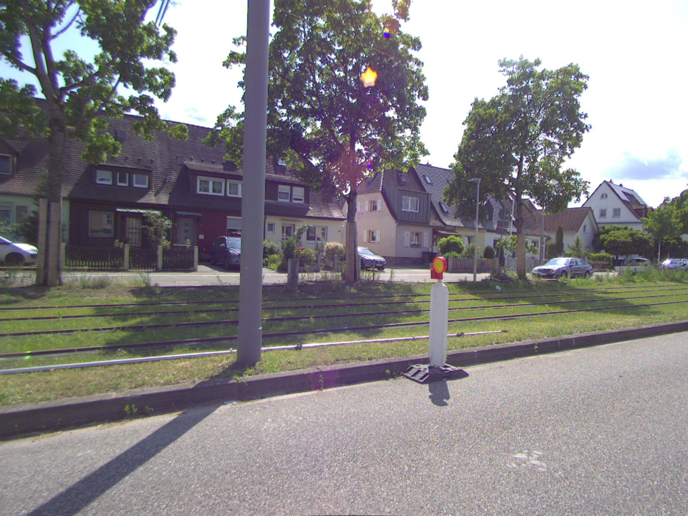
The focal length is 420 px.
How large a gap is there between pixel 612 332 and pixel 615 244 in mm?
50456

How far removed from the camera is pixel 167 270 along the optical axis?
19.6 metres

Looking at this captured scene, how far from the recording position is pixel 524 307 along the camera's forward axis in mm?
12183

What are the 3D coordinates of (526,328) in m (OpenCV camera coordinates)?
(3.66, 1.35, 8.37)

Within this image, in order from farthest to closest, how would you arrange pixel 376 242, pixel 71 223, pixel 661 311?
pixel 376 242, pixel 71 223, pixel 661 311

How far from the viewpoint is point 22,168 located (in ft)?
76.8

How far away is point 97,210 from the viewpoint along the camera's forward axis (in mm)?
24521

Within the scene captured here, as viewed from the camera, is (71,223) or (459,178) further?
(71,223)

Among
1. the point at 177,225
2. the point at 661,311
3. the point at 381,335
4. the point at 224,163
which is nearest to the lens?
the point at 381,335

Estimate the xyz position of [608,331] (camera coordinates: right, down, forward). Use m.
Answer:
(5.33, 1.43, 8.39)

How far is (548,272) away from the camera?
24.9 m

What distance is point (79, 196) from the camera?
77.4 feet

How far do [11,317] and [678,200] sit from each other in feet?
188

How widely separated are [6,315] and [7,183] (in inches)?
748

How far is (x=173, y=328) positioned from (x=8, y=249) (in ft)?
52.2

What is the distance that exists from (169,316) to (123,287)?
4418 millimetres

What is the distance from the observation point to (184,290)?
41.3ft

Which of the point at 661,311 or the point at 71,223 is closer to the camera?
the point at 661,311

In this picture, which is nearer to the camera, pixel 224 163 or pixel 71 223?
pixel 71 223

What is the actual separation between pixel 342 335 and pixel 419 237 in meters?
30.6

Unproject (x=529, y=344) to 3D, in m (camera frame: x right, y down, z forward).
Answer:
(3.13, 1.40, 7.05)

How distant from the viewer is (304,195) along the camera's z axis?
31.6 meters

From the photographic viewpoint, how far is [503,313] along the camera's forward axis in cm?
1066
